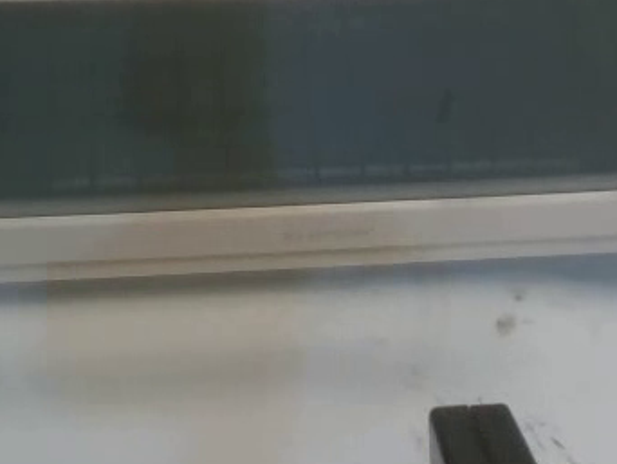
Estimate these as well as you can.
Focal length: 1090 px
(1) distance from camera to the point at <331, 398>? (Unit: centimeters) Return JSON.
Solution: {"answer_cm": 53.9}
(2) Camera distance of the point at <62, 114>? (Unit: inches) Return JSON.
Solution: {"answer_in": 18.7}
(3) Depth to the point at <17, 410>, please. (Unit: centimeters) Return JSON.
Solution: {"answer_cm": 52.9}
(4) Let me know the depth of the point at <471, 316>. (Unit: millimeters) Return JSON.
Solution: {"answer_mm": 569}
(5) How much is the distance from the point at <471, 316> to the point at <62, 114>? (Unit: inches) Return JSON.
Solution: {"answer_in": 9.2}
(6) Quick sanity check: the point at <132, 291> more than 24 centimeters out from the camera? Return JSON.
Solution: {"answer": true}
